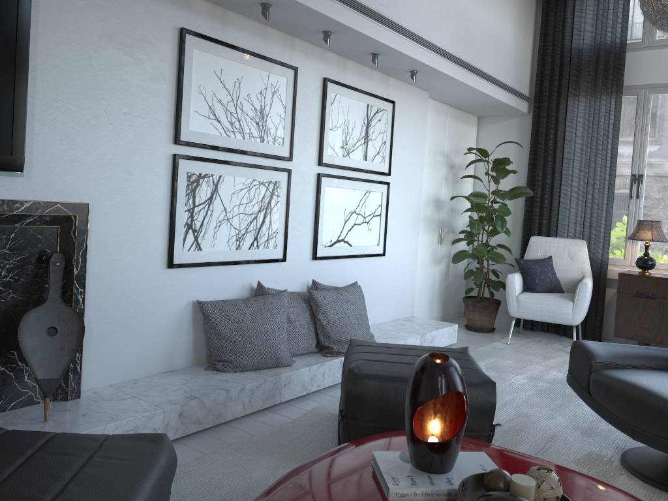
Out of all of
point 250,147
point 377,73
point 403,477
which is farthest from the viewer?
point 377,73

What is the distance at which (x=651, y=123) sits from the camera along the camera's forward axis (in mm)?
4590

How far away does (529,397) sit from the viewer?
3113 mm

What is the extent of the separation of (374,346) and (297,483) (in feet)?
3.71

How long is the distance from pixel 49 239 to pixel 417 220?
112 inches

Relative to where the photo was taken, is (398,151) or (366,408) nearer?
(366,408)

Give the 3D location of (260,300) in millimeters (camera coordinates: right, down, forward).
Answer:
(-369, 368, 2907)

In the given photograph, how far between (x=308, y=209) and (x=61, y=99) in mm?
1545

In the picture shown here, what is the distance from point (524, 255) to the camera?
15.9 feet

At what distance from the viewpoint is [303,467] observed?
4.99 feet

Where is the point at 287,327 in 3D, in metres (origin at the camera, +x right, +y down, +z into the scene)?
(-0.25, 0.53, 3.05)

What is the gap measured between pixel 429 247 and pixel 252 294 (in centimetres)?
218

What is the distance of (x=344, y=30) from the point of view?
120 inches

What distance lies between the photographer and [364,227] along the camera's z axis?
3.86 m

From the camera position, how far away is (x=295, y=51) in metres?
3.22

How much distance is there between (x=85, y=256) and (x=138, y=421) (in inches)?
25.9

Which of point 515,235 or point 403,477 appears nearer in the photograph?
point 403,477

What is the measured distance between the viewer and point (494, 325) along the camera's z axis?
16.8ft

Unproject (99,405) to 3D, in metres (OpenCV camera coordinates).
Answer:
(-0.89, 0.68, 2.21)

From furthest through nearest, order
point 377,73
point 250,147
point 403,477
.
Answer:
1. point 377,73
2. point 250,147
3. point 403,477

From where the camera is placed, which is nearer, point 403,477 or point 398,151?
point 403,477

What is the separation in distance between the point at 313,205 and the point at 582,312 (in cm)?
218

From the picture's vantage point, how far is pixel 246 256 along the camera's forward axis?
9.89ft
